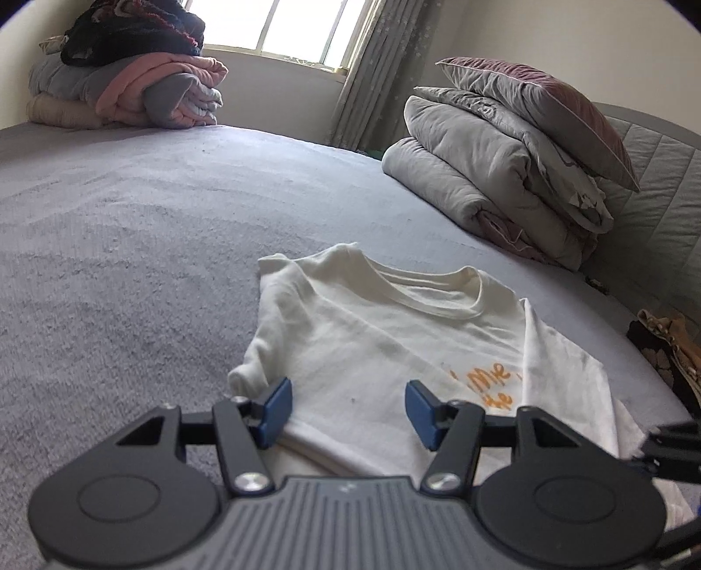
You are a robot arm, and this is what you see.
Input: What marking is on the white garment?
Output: It has orange handwriting-style lettering on its front.
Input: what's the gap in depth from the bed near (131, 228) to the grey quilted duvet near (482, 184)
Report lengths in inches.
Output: 16
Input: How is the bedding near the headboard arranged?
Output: It is folded and stacked in a pile with a pillow on top.
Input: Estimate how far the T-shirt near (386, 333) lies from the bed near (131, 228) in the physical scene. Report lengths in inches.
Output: 9
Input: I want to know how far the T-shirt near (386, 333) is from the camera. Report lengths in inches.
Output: 9
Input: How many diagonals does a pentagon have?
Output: Five
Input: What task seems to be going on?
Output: The gripper seems to be folding a garment on a bed.
